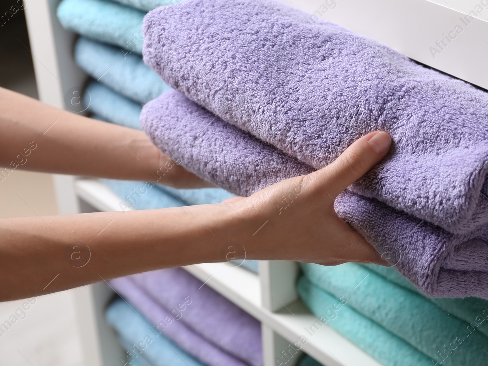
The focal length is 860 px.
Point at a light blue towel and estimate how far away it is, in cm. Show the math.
Position in the image: (118, 70)
Opposite edges: (76, 45), (162, 93)
Apparent span = √((162 - 76)² + (93 - 45)²) = 98 px
Actual span ≈ 11.2 cm
Distance = focal length × actual span / apparent span = 860 × 11.2 / 98 = 98.3 cm
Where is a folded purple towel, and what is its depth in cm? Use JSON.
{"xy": [356, 101], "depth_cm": 62.5}
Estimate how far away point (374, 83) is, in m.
0.629
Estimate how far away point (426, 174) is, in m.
0.588
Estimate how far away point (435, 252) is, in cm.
60.4
